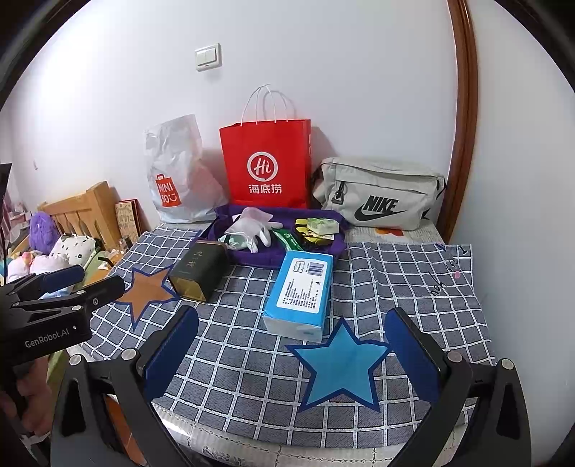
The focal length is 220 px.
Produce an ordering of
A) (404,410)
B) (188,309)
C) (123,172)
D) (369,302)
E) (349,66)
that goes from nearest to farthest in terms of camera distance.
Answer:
1. (188,309)
2. (404,410)
3. (369,302)
4. (349,66)
5. (123,172)

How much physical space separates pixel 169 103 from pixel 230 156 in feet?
1.194

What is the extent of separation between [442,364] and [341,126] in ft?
2.160

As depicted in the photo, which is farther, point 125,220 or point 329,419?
point 125,220

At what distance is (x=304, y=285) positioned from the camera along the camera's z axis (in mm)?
355

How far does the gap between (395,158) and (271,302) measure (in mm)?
576

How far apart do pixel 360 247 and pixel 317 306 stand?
0.814 ft

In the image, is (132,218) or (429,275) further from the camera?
(132,218)

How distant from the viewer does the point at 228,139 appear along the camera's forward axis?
534mm

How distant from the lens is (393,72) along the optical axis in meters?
0.448

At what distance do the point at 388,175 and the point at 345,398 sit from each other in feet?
1.704

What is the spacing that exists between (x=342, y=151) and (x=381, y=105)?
0.639 feet

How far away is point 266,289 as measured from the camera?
0.427m

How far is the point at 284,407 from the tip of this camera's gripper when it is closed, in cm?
21.7

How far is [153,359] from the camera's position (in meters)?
0.064

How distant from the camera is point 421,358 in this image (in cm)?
7.0

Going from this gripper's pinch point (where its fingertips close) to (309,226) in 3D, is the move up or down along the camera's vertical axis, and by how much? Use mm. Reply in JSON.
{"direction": "up", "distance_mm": 80}

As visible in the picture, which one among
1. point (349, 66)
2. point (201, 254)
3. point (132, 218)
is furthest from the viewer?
point (132, 218)

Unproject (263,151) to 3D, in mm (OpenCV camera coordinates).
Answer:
(-74, -242, 539)

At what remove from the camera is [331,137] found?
23.76 inches

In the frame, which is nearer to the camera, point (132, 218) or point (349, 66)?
point (349, 66)

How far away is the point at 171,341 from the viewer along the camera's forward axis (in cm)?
7.9

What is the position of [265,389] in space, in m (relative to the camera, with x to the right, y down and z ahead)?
(-0.038, 0.207, 0.267)

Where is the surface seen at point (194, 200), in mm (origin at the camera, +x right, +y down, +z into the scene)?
(-277, -125, 580)

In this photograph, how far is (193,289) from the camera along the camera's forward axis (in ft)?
1.252

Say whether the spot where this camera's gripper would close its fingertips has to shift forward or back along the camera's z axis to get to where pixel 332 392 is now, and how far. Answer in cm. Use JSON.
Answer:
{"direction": "forward", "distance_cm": 12.5}

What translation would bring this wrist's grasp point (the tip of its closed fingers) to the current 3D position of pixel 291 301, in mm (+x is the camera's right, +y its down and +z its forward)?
(-1, 50, 199)
